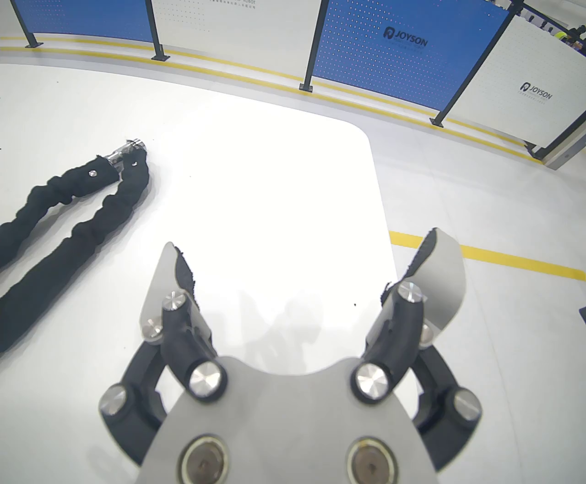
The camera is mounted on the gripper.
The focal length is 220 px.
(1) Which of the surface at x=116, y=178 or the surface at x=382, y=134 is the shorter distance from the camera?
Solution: The surface at x=116, y=178.
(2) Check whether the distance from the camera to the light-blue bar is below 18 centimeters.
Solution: Not visible.
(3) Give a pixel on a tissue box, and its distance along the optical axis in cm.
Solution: Not in the image.
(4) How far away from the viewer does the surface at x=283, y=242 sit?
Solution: 25 centimeters.
